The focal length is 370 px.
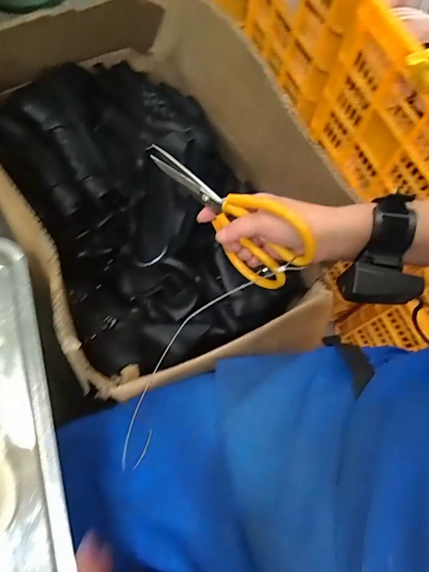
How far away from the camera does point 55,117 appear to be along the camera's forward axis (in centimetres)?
56.5

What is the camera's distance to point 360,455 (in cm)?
27.0

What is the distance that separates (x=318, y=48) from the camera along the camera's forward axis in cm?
83.8

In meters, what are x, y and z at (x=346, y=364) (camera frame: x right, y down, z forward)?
(0.124, 0.076, 0.359)

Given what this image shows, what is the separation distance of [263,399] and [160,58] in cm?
60.2

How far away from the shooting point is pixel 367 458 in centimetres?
25.9

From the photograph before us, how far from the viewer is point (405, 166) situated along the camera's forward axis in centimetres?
70.5

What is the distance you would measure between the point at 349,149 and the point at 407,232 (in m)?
0.549

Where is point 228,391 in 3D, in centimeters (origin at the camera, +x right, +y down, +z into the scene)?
(1.4, 12.0, 41.3)

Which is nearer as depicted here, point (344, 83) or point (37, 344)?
point (37, 344)

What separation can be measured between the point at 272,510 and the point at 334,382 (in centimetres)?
12.5

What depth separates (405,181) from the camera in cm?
71.5

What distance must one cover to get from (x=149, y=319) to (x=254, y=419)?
1.022 ft

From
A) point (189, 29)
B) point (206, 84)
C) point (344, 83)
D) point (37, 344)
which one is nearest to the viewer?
point (37, 344)

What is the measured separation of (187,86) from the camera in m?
0.678

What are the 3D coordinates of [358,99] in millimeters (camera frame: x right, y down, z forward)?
(272, -354, 749)

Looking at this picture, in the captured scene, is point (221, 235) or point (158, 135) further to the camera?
point (158, 135)

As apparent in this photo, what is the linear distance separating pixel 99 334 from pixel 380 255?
42.1cm

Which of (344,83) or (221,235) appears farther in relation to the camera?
(344,83)

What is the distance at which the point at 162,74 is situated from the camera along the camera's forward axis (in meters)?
0.680

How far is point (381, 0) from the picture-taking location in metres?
0.675

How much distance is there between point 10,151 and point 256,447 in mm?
540

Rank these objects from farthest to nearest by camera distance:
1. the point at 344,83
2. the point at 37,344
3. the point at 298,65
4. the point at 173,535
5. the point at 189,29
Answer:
the point at 298,65 > the point at 344,83 > the point at 189,29 > the point at 173,535 > the point at 37,344
